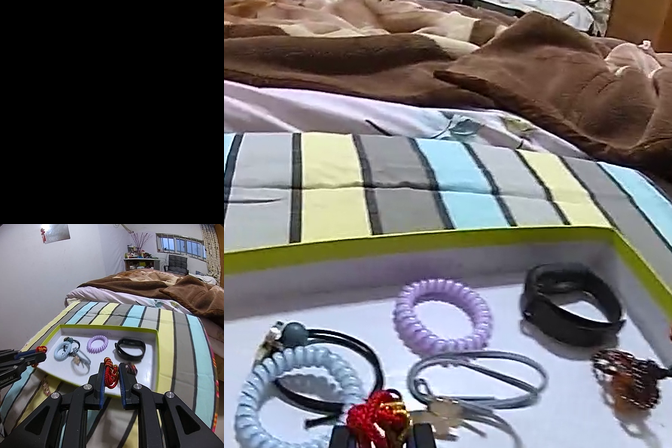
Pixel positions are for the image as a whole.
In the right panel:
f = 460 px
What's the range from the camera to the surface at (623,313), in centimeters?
Roughly 26.0 cm.
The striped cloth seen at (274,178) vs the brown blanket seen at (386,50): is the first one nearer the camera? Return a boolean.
True
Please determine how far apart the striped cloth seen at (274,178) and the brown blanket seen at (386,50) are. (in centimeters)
Roughly 48.8 cm.
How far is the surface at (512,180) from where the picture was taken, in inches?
Roughly 15.4 in.
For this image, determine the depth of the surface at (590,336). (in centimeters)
Roughly 24.2 cm.
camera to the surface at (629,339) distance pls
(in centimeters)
Roughly 26.4 cm.
